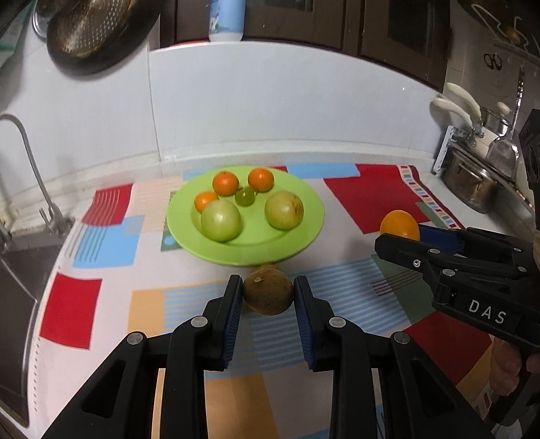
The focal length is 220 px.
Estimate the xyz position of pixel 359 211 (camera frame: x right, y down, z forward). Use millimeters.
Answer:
(148, -14, 339)

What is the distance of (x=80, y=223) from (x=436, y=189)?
78.0 centimetres

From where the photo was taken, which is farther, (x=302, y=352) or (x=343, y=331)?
(x=302, y=352)

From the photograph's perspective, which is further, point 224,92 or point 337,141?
point 337,141

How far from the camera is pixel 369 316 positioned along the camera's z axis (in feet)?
0.652

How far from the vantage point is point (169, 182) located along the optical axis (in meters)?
0.359

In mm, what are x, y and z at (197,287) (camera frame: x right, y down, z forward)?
(-78, 73, 218)

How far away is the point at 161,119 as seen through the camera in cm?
31.5

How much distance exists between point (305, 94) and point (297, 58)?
7.1cm

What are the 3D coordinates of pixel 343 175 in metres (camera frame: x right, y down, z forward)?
(0.148, -0.089, 0.417)

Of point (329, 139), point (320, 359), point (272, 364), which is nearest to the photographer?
point (320, 359)

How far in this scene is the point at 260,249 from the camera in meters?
0.250

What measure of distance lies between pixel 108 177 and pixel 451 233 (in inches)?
19.89

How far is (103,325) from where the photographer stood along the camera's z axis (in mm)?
162

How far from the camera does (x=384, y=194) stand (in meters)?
0.384

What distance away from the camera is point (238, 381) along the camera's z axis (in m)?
0.146

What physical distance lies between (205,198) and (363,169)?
33.7 cm

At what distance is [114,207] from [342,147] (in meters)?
0.463

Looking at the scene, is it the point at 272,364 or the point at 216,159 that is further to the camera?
the point at 216,159

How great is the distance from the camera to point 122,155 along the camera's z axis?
13.02 inches

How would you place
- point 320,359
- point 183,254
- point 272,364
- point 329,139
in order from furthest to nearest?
point 329,139 > point 183,254 > point 272,364 > point 320,359

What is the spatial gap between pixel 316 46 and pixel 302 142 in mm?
221

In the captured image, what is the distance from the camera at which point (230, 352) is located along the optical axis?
2.76 inches
